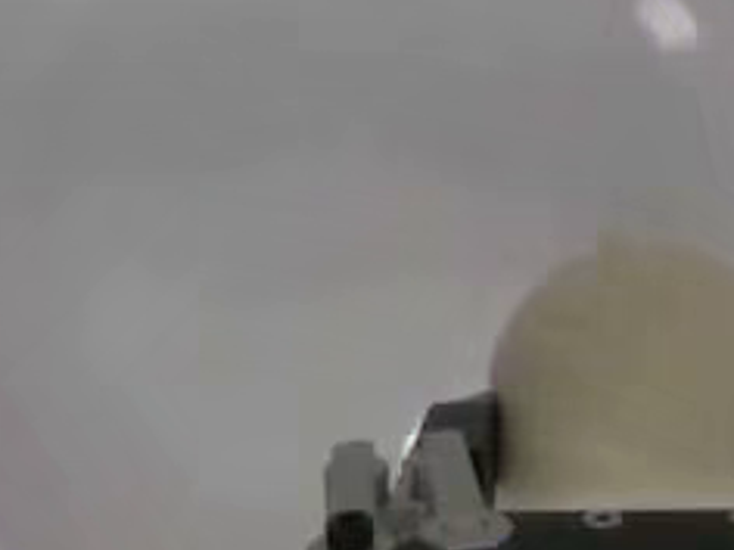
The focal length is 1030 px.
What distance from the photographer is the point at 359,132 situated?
1.200 ft

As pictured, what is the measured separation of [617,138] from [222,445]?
0.581ft

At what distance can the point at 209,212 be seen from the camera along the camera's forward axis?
0.36 metres

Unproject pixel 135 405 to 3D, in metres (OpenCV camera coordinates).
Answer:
(-0.072, 0.041, 0.364)

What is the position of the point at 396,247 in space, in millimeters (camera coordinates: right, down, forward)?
(12, -10, 374)

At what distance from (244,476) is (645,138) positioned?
187 mm

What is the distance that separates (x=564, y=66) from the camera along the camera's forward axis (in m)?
0.37

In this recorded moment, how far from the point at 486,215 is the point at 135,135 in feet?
0.40

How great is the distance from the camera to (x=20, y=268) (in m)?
0.35

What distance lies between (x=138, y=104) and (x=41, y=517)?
133mm

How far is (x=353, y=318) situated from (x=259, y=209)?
0.05 meters

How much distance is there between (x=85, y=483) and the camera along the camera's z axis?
1.187ft

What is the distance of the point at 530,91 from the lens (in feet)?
1.22

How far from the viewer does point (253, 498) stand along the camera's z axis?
373 mm

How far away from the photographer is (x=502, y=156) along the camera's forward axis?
0.38 metres

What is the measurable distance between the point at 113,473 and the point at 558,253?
167mm

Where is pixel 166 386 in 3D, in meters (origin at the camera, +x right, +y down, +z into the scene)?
(-0.063, 0.036, 0.365)

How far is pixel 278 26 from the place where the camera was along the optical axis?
1.165 ft
